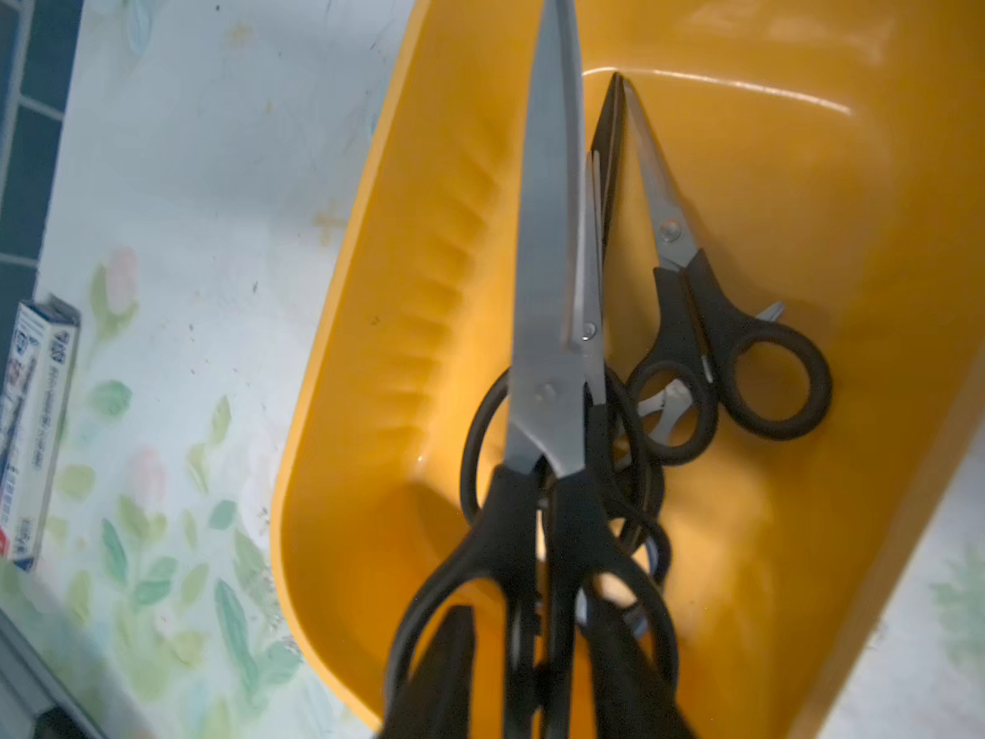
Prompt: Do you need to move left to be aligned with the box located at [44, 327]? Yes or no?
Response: yes

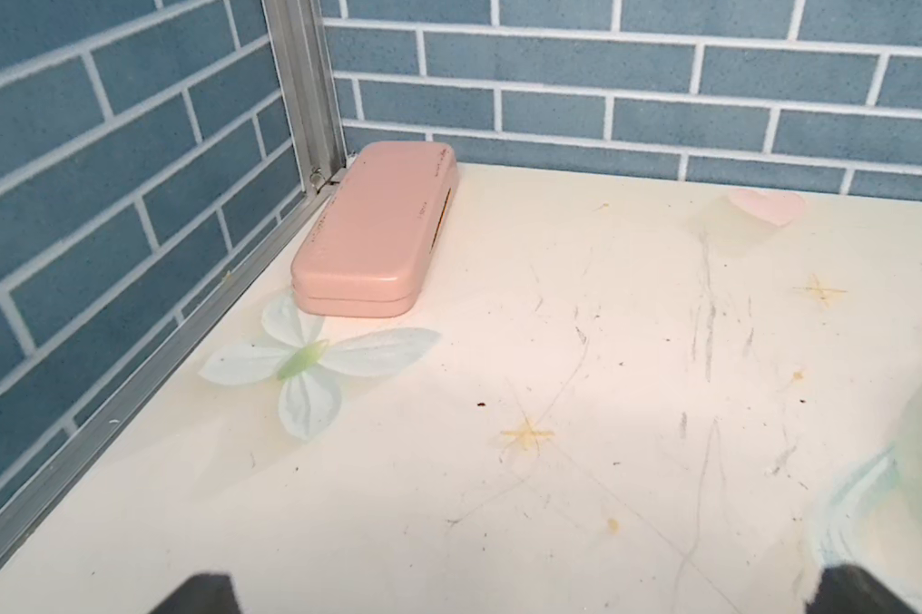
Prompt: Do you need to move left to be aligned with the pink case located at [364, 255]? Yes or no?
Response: yes

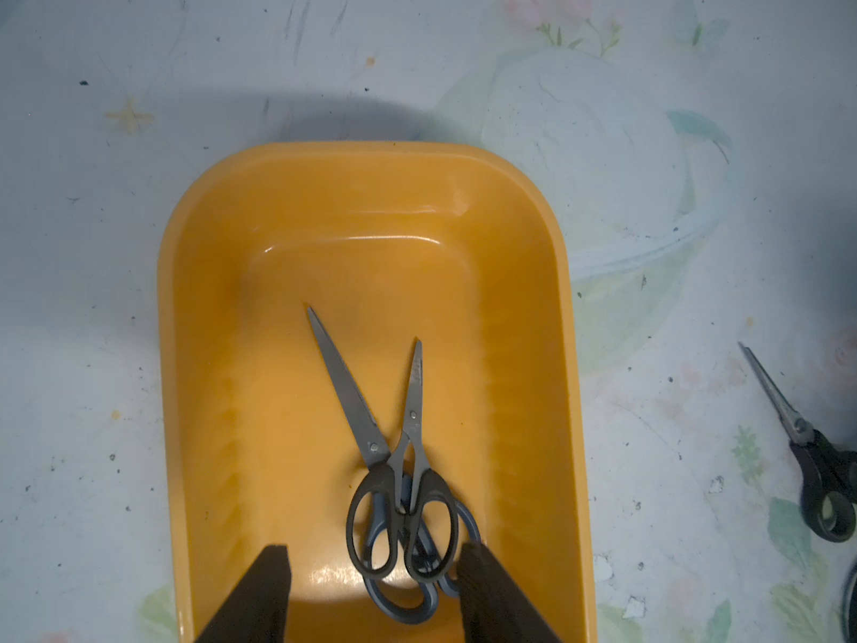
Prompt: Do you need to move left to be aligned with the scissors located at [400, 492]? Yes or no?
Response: no

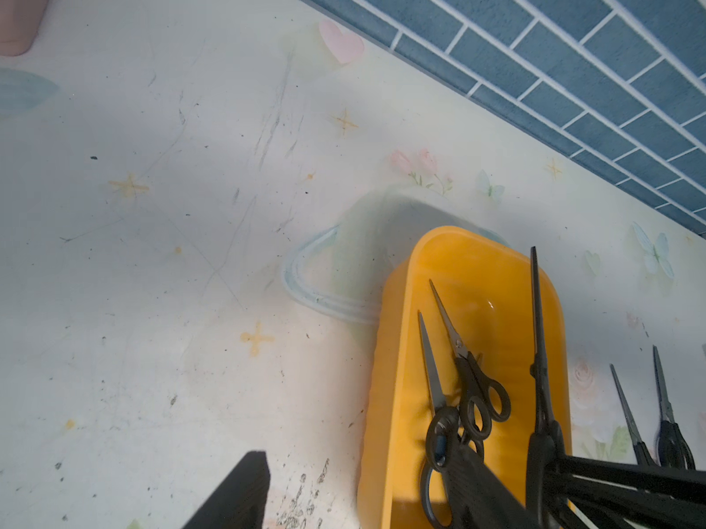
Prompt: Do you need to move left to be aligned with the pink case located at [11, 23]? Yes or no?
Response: yes

